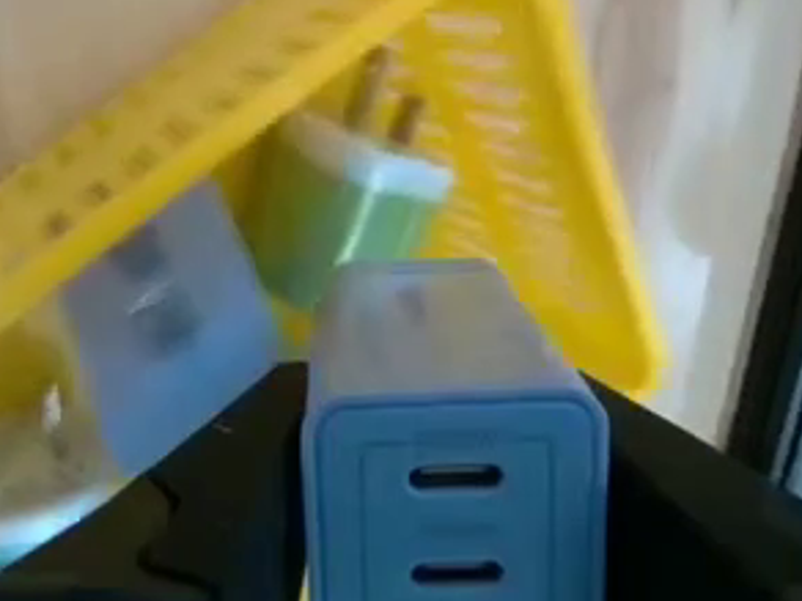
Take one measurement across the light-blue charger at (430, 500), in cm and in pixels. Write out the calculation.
Physical size ≈ 2.6 cm
Opposite edges: (306, 500), (605, 500)
Size in pixels = 605 - 306 = 299 px
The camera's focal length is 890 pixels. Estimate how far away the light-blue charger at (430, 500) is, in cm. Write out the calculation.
Depth = focal length × physical size / size in pixels = 890 × 2.6 / 299 = 7.7 cm
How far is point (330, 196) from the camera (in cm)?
15.9
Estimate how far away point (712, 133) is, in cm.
25.5
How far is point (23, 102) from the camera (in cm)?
15.4
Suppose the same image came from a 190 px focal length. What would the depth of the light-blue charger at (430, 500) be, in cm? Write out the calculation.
Depth = focal length × physical size / size in pixels = 190 × 2.6 / 299 = 1.7 cm
